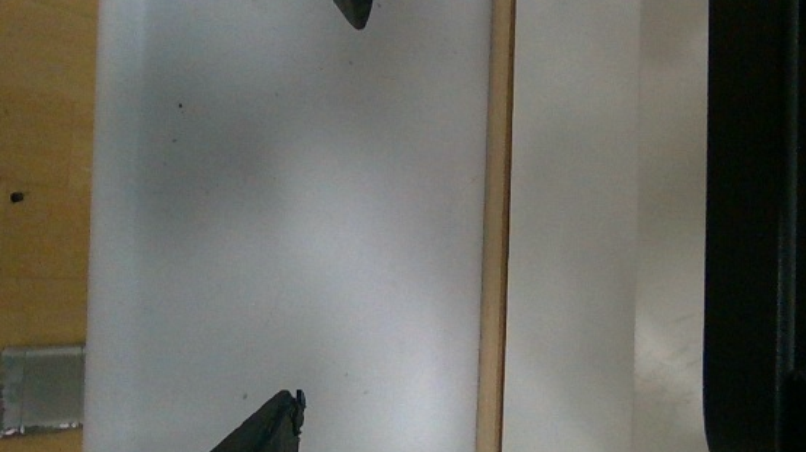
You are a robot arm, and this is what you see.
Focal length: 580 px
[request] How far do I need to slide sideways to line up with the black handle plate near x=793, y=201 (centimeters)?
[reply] right by 4.2cm
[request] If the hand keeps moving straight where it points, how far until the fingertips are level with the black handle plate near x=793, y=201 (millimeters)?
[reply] 6mm
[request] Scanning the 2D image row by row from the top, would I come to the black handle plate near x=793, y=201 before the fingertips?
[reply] yes
